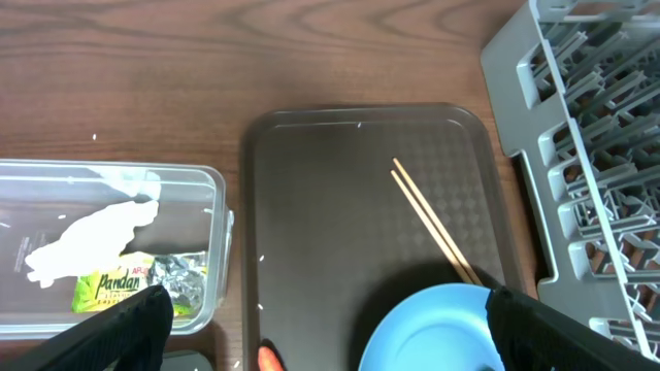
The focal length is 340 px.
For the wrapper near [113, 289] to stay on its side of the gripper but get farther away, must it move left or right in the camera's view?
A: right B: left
B
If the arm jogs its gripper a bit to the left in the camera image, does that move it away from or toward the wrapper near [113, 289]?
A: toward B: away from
A
